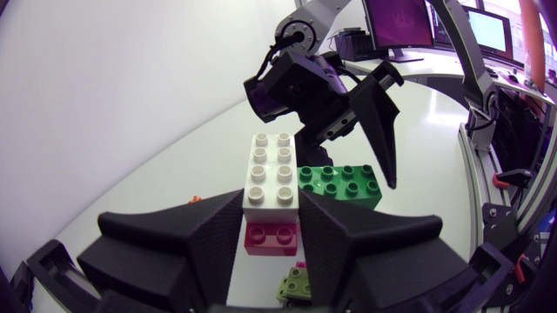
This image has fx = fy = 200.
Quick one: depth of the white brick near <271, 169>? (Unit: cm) 12.1 centimeters.
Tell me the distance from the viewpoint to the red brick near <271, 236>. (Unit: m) 0.106 meters.
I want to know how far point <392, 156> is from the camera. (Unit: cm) 12.6 centimeters.
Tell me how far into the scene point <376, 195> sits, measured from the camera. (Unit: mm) 122 millimeters.
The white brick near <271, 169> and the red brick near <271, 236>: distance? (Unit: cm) 4.1 centimeters.
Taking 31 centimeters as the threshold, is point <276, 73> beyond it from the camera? Nope.
